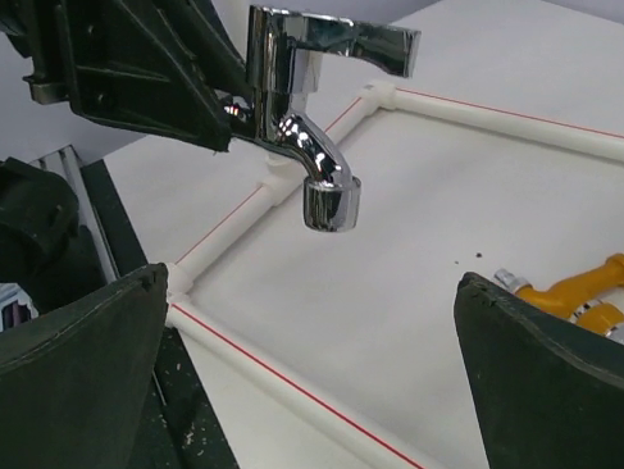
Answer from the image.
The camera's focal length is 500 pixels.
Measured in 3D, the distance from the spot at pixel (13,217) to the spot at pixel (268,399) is 253 mm.
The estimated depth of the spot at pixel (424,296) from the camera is 435 mm.
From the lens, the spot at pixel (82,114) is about 227 mm away.
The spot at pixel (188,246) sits 538 mm from the camera.
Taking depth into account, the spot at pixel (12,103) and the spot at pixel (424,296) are 609 mm apart.
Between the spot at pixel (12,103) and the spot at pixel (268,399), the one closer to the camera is the spot at pixel (268,399).
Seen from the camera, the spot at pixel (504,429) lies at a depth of 111 mm.
